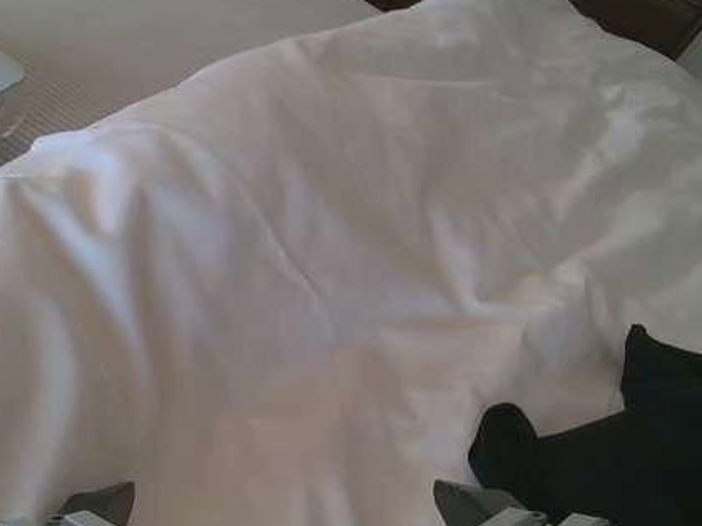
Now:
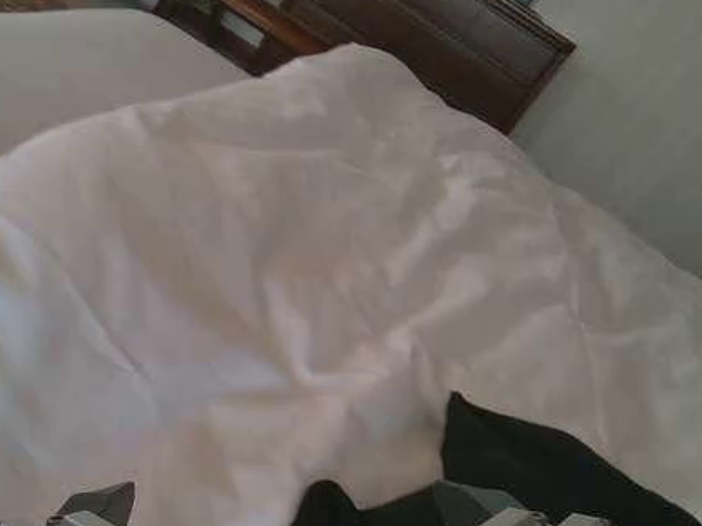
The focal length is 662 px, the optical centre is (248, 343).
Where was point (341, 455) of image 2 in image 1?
[518, 382]
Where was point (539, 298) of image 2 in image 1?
out of view
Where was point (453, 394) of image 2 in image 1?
[634, 328]
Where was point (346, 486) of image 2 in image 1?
[527, 412]
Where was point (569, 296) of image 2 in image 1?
out of view
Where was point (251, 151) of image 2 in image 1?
[408, 80]
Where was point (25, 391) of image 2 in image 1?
[216, 304]
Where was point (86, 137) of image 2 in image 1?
[253, 66]
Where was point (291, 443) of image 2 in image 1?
[467, 368]
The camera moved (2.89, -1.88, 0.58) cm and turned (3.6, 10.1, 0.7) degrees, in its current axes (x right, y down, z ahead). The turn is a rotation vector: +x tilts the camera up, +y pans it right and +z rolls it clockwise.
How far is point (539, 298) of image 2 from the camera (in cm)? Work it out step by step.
In image 1: out of view, so can't triangulate
Depth ≈ 71.0 cm
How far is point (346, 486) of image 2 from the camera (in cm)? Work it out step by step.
In image 1: (527, 412)
Lens distortion: small
Without the rotation = (527, 412) rotated by (-3.6, -10.1, -0.7) degrees = (400, 447)
Disparity in x = 400 − 346 = 54 px
Pixels from centre = 400 − 248 = 152 px
Depth = (focal length × move right − pixels from centre × move ahead) ÷ disparity = (662 × 2.89 − 152 × 0.58) ÷ 54 = (1913.18 − 88.16) ÷ 54 = 1825.02 ÷ 54 = 33.8 cm
